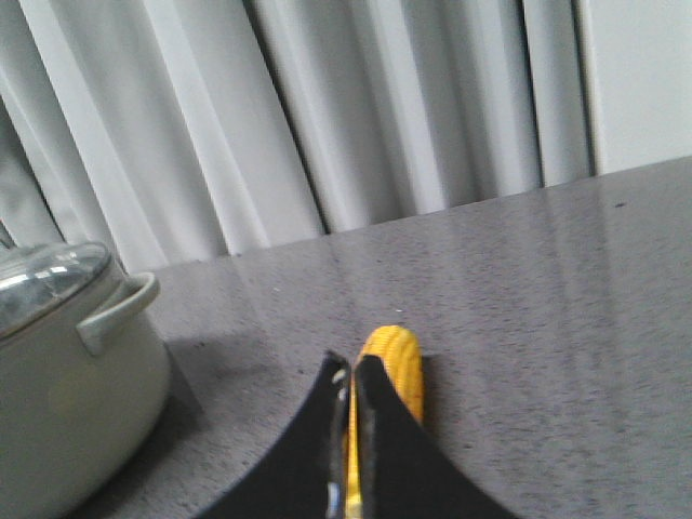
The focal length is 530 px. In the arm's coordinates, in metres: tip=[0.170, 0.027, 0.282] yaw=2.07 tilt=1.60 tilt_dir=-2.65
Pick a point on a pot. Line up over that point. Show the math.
Pot: pixel (84, 370)
Spot straight below the gripper: below the picture
Offset right in the picture ≈ -0.200 m
Offset up in the picture ≈ 0.207 m
Picture right, in the arm's axes = (cos(yaw), sin(yaw)) = (cos(2.07), sin(2.07)) = (-0.479, 0.878)
Picture up, in the arm's axes = (-sin(yaw), cos(yaw)) = (-0.878, -0.479)
Move = offset right · picture right + offset up · picture up = -0.200 · (-0.479, 0.878) + 0.207 · (-0.878, -0.479) = (-0.086, -0.275) m
Goal = tip + move = (0.170, 0.027) + (-0.086, -0.275) = (0.084, -0.248) m
Length of the move = √((-0.086)² + (-0.275)²) = 0.288 m
Already lined up (within 0.02 m)? 0.288 ≥ 0.02, so no
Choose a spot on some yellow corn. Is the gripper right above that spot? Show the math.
Yellow corn: pixel (393, 343)
Spot straight below the gripper: below the picture
Offset right in the picture ≈ -0.005 m
Offset up in the picture ≈ 0.226 m
Picture right, in the arm's axes = (cos(yaw), sin(yaw)) = (cos(2.07), sin(2.07)) = (-0.479, 0.878)
Picture up, in the arm's axes = (-sin(yaw), cos(yaw)) = (-0.878, -0.479)
Move = offset right · picture right + offset up · picture up = -0.005 · (-0.479, 0.878) + 0.226 · (-0.878, -0.479) = (-0.196, -0.113) m
Goal = tip + move = (0.170, 0.027) + (-0.196, -0.113) = (-0.026, -0.086) m
Length of the move = √((-0.196)² + (-0.113)²) = 0.226 m
Lined up (within 0.02 m)? 0.226 ≥ 0.02, so no
